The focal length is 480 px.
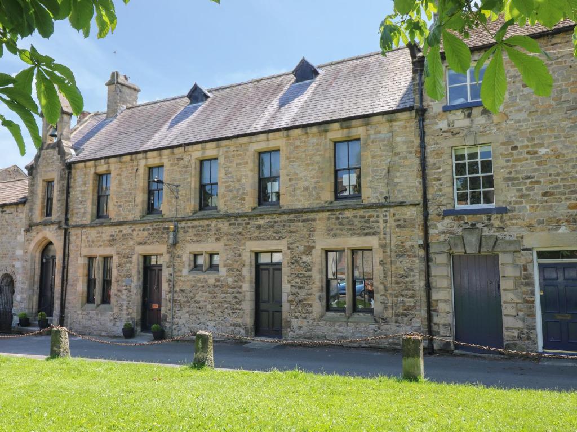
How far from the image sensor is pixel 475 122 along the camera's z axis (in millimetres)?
12047

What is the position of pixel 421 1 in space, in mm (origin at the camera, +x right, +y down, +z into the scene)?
(951, -1529, 3443)

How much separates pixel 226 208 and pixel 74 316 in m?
7.65

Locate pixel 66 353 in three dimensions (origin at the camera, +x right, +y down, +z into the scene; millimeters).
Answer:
(-5185, 3222, 11289)

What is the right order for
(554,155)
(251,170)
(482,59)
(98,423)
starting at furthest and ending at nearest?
(251,170), (554,155), (98,423), (482,59)

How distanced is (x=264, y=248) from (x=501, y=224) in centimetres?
655

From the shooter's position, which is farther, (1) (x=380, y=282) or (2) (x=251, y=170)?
(2) (x=251, y=170)

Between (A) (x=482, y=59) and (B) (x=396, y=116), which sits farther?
(B) (x=396, y=116)

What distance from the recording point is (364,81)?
50.1ft

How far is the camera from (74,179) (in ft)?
62.2

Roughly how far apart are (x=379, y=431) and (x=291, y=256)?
8.74 metres

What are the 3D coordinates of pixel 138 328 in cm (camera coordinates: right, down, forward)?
(-516, 386, 1658)

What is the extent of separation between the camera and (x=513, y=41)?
210 cm

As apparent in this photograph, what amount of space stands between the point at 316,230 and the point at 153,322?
7.00 metres

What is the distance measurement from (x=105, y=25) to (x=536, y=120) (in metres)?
11.0

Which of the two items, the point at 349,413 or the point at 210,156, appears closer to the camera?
the point at 349,413

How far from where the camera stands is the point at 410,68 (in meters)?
14.7

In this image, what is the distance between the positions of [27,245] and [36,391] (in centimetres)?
1352

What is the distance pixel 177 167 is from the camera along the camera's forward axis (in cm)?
1658

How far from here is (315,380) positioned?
27.3 feet

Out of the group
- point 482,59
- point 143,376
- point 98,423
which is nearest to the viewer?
point 482,59

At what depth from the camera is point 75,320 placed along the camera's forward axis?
17953 mm

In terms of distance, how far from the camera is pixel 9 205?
2055 cm
